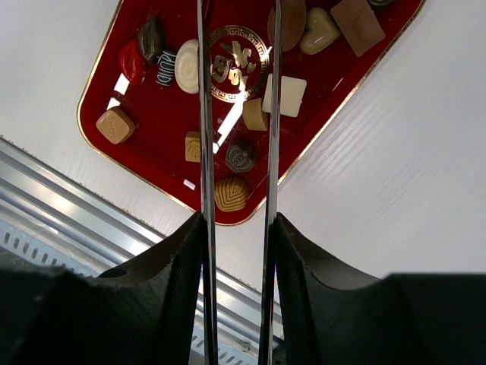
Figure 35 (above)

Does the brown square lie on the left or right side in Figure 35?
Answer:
right
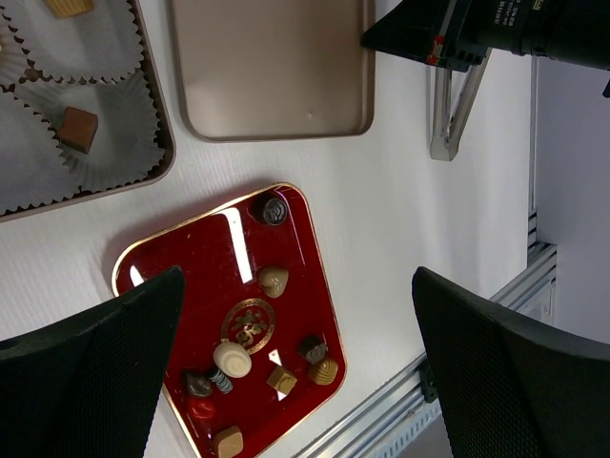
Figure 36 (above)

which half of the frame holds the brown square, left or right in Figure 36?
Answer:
left
